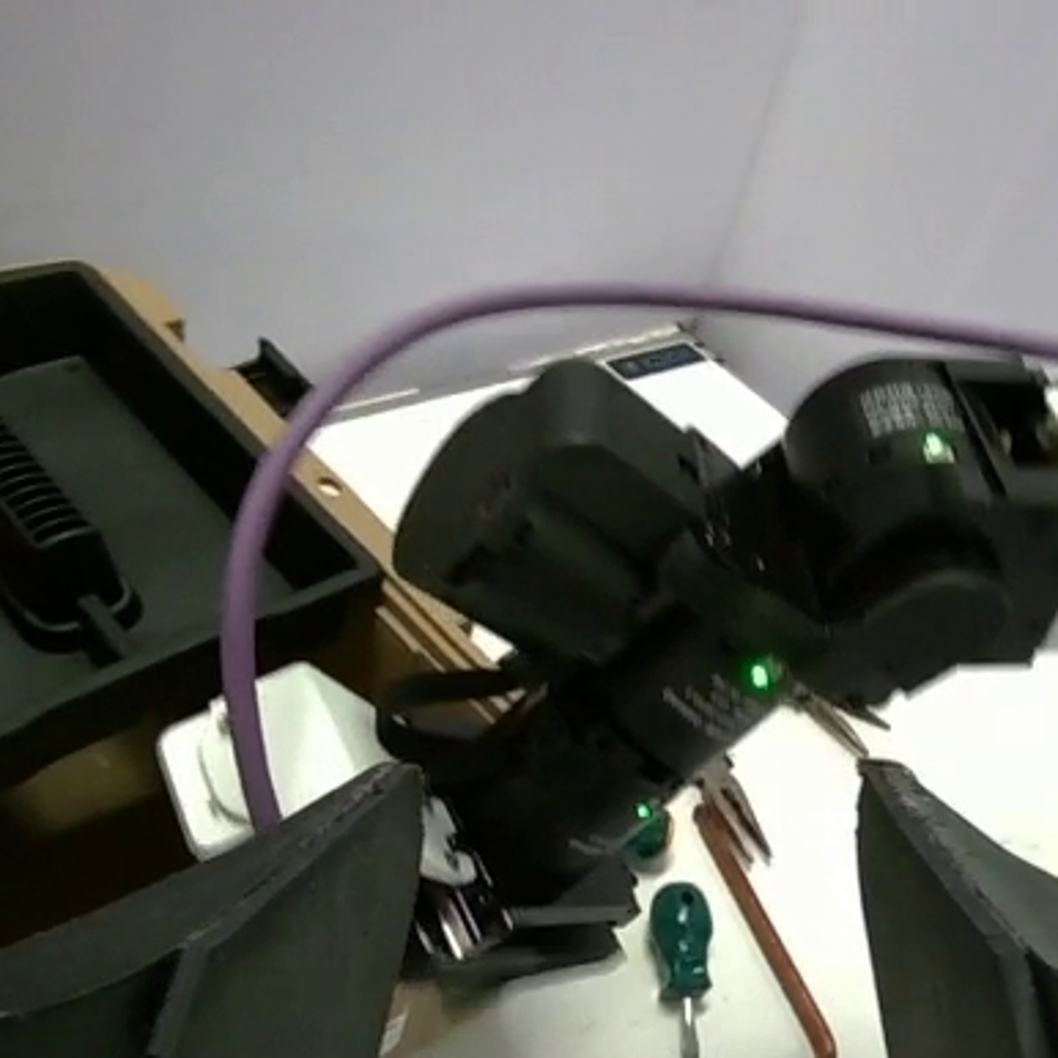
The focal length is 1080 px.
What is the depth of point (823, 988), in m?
0.602
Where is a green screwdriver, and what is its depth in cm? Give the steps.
Position in the image: (678, 911)
Opposite edges: (681, 883), (681, 1048)
Size in pixels = 1048 - 883 = 165 px
Physical size ~ 8.4 cm
Distance from the camera = focal length * physical size / size in pixels = 1080 * 8.4 / 165 = 55.0 cm
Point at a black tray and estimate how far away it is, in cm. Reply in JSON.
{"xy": [31, 478], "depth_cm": 45.6}
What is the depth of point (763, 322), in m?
1.062
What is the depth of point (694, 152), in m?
0.943
